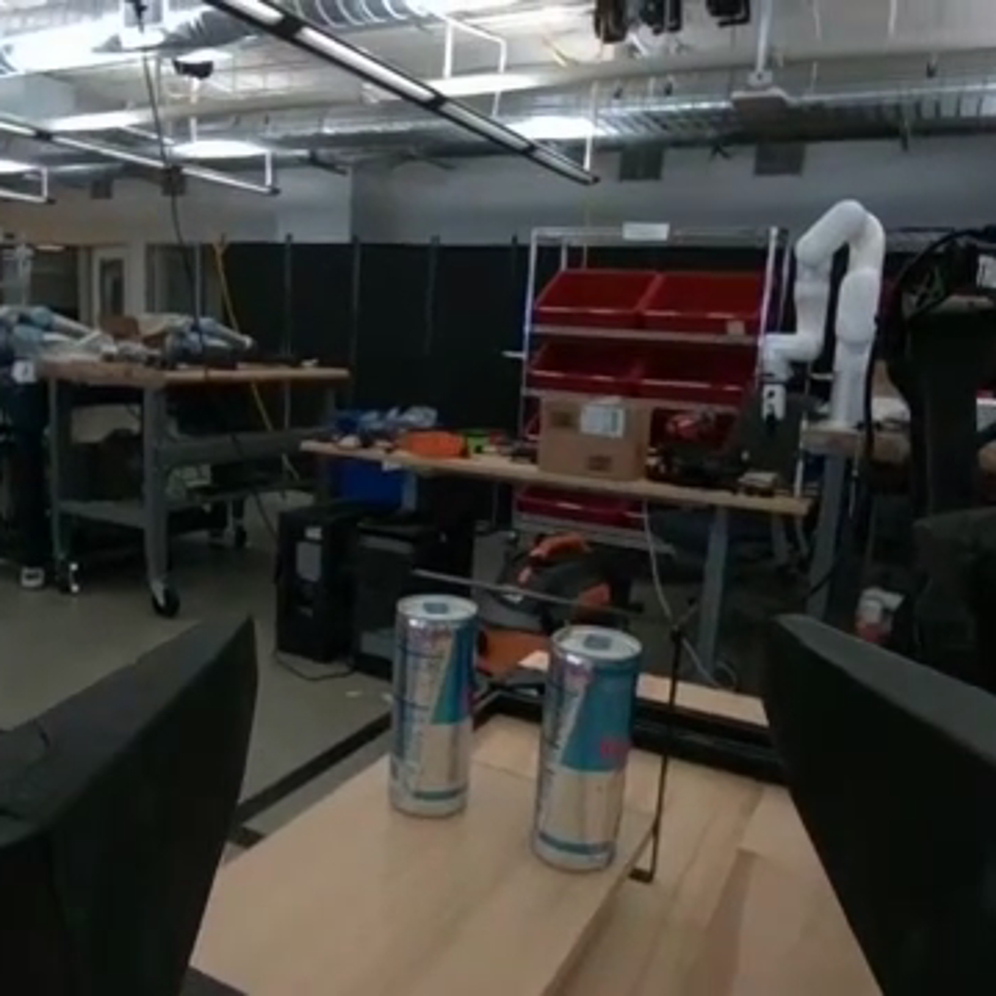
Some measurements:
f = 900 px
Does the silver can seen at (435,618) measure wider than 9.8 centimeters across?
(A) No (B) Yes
(A)
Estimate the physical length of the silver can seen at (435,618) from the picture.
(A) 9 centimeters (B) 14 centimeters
(B)
